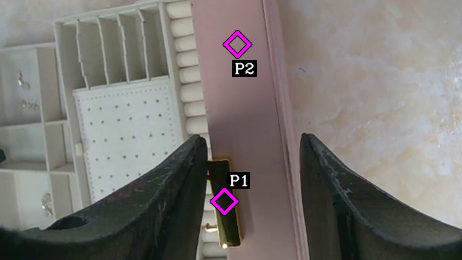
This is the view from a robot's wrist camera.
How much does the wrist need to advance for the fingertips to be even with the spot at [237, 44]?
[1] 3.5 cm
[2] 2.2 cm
2

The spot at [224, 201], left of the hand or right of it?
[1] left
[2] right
1

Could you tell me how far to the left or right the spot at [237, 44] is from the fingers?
0.5 cm to the left

